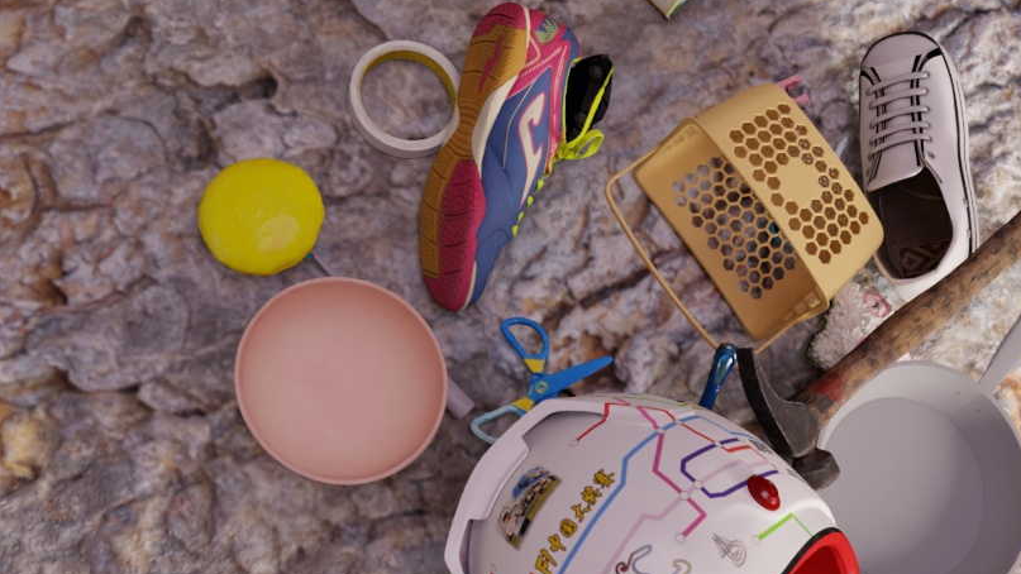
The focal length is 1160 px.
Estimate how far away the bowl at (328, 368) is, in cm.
85.5
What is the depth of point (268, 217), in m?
0.85
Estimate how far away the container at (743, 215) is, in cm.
93.7
